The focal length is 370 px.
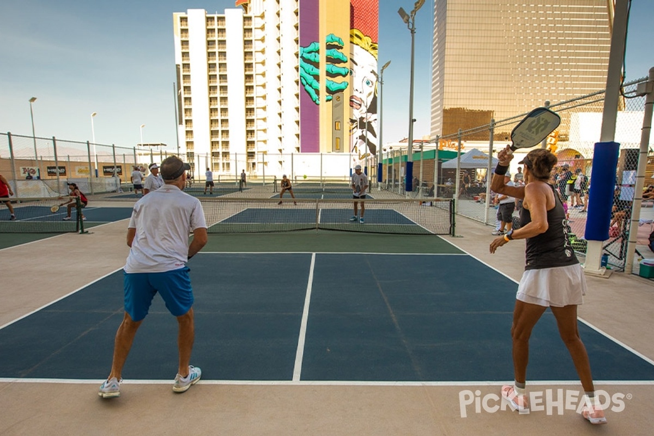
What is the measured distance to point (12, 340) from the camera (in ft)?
14.3

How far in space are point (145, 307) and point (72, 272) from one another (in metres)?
5.22

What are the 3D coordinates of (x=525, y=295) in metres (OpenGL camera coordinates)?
(1.56, -0.61, -2.94)

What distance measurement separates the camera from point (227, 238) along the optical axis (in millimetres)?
10531

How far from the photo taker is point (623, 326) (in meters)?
4.75

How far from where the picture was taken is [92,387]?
340 cm

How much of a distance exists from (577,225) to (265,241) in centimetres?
1141

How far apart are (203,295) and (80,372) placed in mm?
2273

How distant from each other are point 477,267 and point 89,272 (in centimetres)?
766

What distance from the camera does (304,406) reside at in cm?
313

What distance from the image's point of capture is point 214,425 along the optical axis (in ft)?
9.55

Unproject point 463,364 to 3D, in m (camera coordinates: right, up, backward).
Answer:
(1.39, -1.49, -3.80)

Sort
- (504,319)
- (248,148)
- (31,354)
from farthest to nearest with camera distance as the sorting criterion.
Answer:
(248,148)
(504,319)
(31,354)

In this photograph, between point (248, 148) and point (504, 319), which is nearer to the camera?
point (504, 319)

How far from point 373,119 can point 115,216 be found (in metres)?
63.9

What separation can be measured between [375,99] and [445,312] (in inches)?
2872

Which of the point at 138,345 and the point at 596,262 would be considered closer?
the point at 138,345

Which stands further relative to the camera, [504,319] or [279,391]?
[504,319]

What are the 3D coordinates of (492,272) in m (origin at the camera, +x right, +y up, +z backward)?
(3.21, -1.05, -7.27)

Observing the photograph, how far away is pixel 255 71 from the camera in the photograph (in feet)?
229

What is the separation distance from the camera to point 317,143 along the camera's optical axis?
217 ft

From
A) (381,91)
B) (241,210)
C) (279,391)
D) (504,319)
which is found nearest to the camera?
(279,391)

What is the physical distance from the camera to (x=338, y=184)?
4275 cm
